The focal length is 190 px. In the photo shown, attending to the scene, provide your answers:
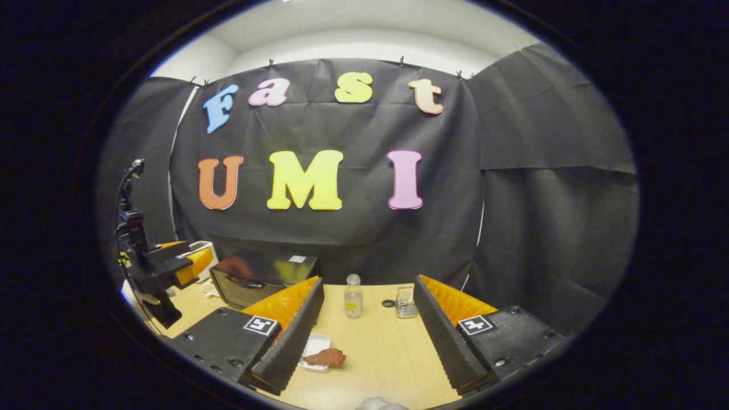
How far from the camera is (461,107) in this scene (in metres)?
0.75

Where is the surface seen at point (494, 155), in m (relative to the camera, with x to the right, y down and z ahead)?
(0.629, -0.299, 0.685)

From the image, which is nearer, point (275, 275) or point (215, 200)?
point (275, 275)

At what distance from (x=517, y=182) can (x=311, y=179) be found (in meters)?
0.91

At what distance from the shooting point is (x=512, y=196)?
59.8 centimetres

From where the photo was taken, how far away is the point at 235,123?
0.69m

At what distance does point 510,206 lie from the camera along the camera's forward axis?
24.26 inches

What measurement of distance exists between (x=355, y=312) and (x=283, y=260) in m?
0.31

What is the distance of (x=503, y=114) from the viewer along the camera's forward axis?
1.827ft

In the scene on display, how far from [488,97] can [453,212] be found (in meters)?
0.75

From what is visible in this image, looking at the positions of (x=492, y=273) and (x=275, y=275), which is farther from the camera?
(x=492, y=273)

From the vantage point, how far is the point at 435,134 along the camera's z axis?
0.76 m

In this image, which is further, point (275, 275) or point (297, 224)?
point (297, 224)

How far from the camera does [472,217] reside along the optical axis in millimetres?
821

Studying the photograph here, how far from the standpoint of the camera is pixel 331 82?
72.4 cm

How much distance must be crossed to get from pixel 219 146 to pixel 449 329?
113.7 cm

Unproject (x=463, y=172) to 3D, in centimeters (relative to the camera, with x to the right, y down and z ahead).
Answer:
(49.9, -21.5, 80.2)

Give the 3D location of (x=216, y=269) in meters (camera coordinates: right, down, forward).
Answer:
(-0.476, 0.216, 0.412)

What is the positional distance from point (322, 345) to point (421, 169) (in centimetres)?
84.6

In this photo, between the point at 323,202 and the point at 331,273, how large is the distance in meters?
0.39

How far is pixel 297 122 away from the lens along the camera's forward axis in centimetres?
74.0
